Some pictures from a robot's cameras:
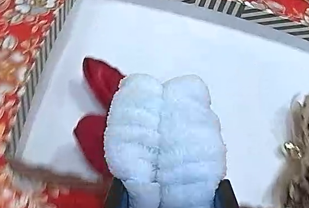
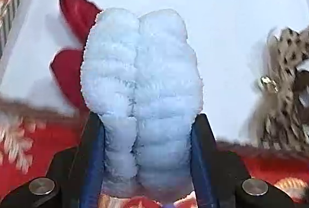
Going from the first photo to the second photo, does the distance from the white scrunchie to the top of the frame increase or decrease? decrease
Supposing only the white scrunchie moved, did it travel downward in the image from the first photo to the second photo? no
